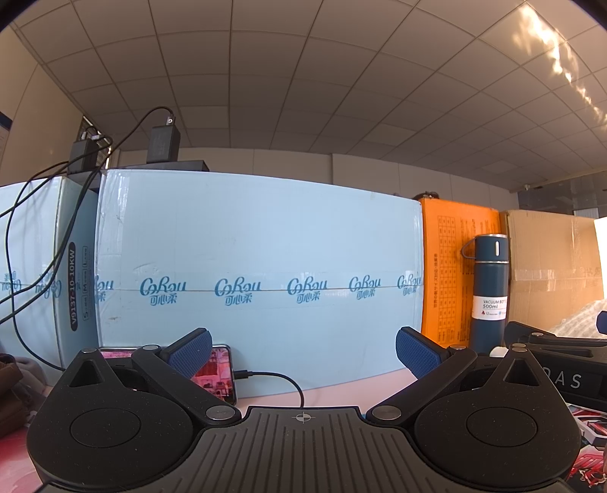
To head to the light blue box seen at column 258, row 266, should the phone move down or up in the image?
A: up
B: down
A
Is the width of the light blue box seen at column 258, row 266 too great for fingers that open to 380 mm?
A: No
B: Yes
A
